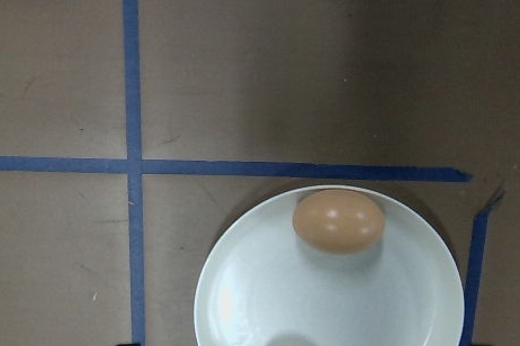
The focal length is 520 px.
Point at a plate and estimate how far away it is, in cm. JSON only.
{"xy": [371, 318], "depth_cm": 36.9}
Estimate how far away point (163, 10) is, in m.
0.333
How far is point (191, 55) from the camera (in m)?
0.338
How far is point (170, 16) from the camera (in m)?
0.334
